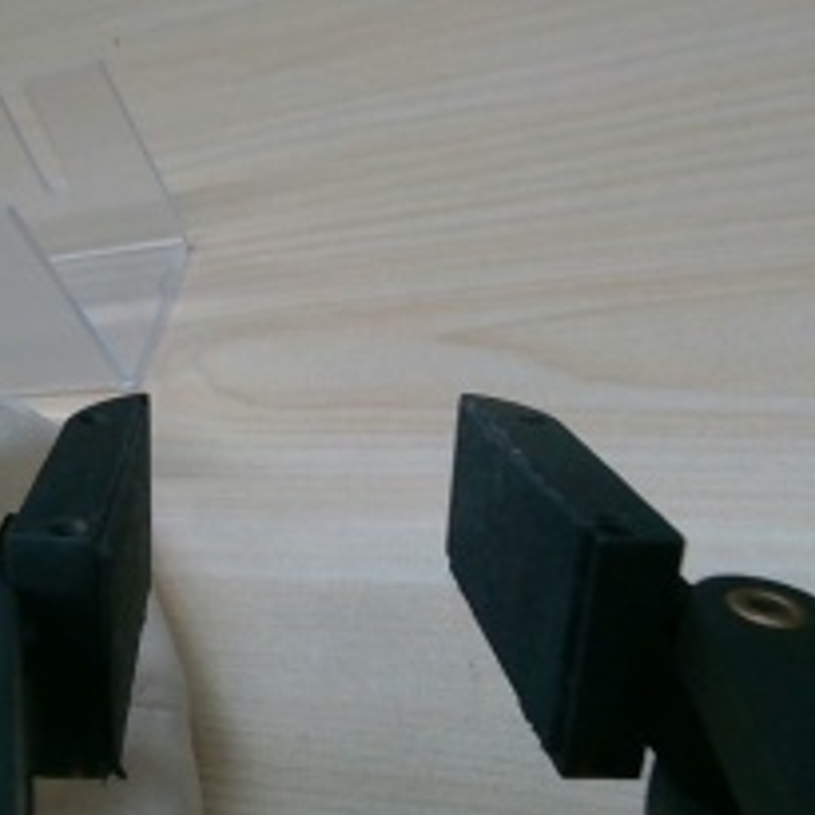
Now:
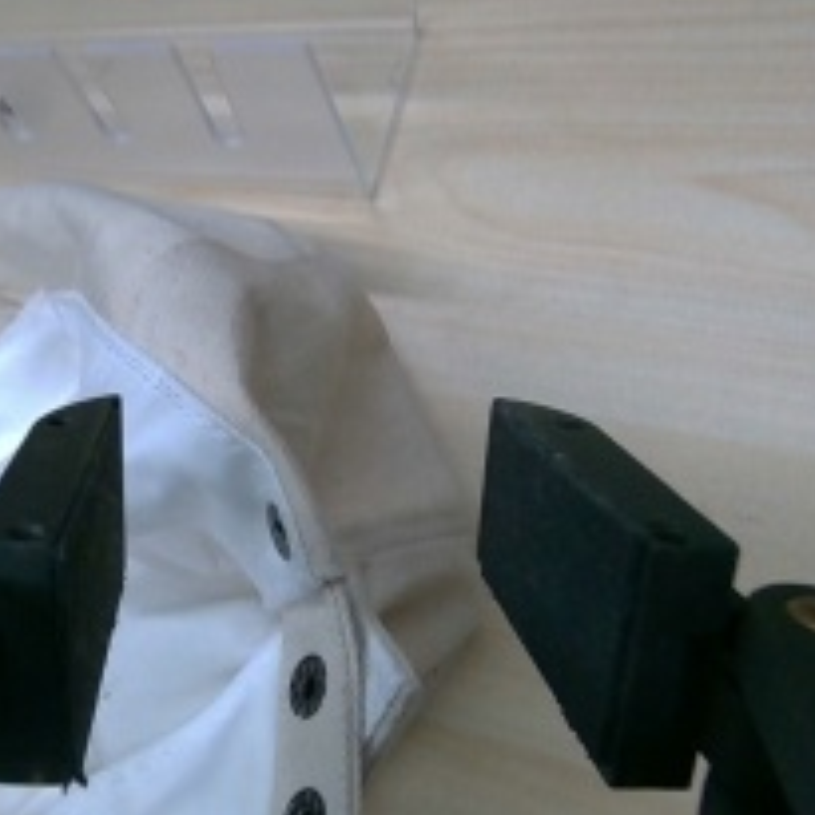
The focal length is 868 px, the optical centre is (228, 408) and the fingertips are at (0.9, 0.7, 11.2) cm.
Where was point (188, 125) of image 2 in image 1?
out of view
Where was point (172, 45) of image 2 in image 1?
out of view
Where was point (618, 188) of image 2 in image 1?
[367, 354]
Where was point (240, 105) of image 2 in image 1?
out of view
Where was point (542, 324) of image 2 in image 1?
[298, 489]
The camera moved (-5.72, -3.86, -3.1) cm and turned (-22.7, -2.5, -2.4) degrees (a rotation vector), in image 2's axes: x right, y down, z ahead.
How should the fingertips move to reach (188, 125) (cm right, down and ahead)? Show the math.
In image 1: out of view, so can't triangulate
Estimated depth ≈ 24.9 cm
Right of the camera = (x - centre x) * depth / focal length = (188 - 228) * 24.9 / 868 = -1.1 cm
Down from the camera = (y - centre y) * depth / focal length = (125 - 408) * 24.9 / 868 = -8.1 cm
From the fingertips = (right, down, depth) - fingertips = (-1.1, -8.1, 24.9) - (0.9, 0.7, 11.2) = (-2.0, -8.8, 13.7) cm
Would closing now pinch that exact spot? no
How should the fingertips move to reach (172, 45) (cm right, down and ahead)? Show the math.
In image 1: out of view, so can't triangulate
Estimated depth ≈ 21.8 cm
Right of the camera = (x - centre x) * depth / focal length = (172 - 228) * 21.8 / 868 = -1.4 cm
Down from the camera = (y - centre y) * depth / focal length = (45 - 408) * 21.8 / 868 = -9.1 cm
From the fingertips = (right, down, depth) - fingertips = (-1.4, -9.1, 21.8) - (0.9, 0.7, 11.2) = (-2.3, -9.8, 10.6) cm
Would closing now pinch that exact spot? no
